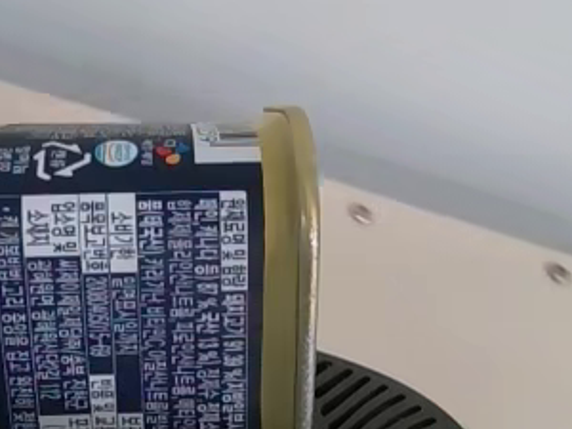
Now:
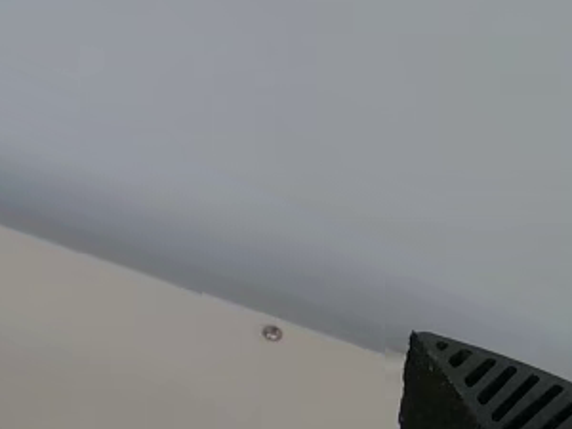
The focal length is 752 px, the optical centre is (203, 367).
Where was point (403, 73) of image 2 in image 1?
out of view
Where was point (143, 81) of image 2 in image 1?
out of view
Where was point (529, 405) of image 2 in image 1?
on the gripper
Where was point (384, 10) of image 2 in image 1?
out of view
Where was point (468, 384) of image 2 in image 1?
on the gripper
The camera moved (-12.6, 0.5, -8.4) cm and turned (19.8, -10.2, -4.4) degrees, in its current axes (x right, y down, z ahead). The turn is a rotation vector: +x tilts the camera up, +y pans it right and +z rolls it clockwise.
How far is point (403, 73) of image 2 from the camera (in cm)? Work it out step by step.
Match in image 1: out of view, so can't triangulate
Estimated depth ≈ 46.4 cm
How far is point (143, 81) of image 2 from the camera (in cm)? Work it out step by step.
Match in image 1: out of view, so can't triangulate
Estimated depth ≈ 51.5 cm
